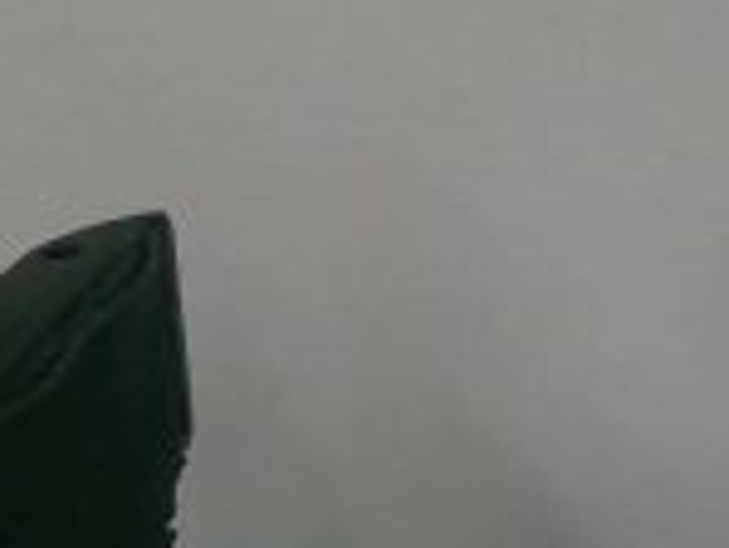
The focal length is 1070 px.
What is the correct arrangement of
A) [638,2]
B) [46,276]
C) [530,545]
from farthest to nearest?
[638,2] > [530,545] > [46,276]

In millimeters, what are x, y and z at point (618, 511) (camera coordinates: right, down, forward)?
(33, 30, 135)

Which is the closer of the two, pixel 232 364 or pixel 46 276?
pixel 46 276

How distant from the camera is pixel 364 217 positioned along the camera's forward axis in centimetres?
15.6

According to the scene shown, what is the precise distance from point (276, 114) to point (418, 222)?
0.093 feet

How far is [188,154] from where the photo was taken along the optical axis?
159 millimetres

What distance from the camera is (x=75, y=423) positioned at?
0.076 metres

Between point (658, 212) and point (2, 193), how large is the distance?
0.313ft

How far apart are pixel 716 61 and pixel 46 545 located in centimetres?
15.1

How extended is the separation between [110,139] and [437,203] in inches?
1.89

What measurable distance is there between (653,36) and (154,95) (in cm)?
8.8

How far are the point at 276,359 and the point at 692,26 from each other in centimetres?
10.4

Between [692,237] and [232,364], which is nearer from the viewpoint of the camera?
[232,364]

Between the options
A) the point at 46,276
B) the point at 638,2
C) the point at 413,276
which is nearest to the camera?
the point at 46,276

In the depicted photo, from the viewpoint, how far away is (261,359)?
14.2 centimetres

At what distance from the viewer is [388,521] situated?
0.433ft

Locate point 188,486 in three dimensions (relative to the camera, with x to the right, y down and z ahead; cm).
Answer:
(-2.0, 2.5, 13.2)

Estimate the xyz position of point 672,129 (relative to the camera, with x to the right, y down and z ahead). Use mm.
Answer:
(52, -24, 175)

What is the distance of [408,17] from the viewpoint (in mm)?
181

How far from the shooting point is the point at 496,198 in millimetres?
162

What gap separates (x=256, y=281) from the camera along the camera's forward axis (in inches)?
5.84

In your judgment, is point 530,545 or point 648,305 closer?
point 530,545

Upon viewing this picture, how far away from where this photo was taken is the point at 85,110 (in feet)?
0.528
